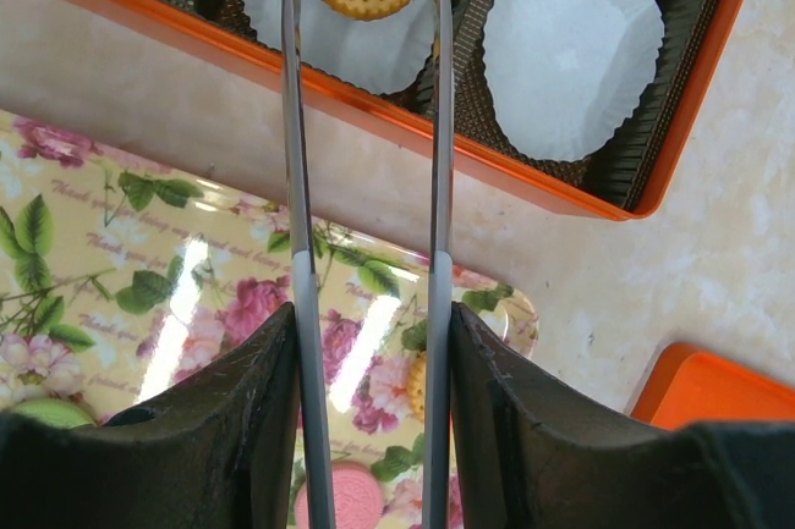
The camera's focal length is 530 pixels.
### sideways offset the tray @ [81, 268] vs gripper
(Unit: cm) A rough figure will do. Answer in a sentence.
Laterally, the tray @ [81, 268] lies away from the gripper tips by 13 cm left.

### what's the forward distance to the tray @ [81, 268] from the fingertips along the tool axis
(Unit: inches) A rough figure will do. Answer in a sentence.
The gripper's remaining advance to be level with the tray @ [81, 268] is 2 in.

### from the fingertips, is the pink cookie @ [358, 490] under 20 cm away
Yes

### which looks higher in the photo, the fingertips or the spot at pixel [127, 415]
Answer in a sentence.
The fingertips are higher in the photo.

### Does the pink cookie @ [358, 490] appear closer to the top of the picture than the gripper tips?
No.

